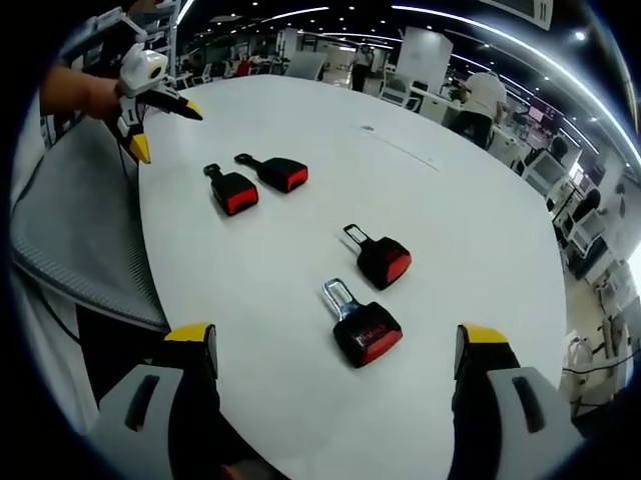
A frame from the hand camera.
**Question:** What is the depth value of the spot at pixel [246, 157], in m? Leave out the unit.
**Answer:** 0.371

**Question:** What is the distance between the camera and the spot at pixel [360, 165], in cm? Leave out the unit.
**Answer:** 43.7

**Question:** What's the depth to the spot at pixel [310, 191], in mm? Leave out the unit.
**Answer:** 341

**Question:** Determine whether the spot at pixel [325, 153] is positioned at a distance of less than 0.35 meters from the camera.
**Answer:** no

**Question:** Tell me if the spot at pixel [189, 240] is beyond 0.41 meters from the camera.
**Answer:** no

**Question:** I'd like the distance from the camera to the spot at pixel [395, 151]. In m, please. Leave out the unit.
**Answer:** 0.541

